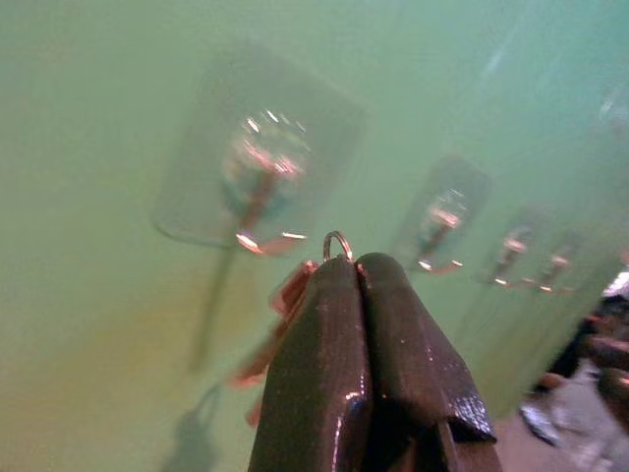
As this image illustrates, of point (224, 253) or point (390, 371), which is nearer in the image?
point (390, 371)

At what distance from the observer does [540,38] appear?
0.179 m

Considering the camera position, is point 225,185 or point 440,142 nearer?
point 225,185

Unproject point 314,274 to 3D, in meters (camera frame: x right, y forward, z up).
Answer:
(-0.001, 0.093, -0.009)

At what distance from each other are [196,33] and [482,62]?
0.394ft

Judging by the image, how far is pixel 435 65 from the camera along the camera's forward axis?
0.151 meters

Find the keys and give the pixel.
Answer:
[287, 313]

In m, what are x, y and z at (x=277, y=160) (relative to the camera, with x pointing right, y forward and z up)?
(-0.013, 0.131, 0.025)

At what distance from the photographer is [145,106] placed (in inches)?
4.01

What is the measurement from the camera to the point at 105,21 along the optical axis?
0.290ft

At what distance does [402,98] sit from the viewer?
149mm

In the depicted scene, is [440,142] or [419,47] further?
[440,142]

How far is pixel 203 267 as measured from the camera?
136mm

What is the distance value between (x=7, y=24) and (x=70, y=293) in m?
0.069

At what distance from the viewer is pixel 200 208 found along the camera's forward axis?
0.125 metres

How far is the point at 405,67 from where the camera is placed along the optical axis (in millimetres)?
143

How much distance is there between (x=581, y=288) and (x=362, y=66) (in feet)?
1.383
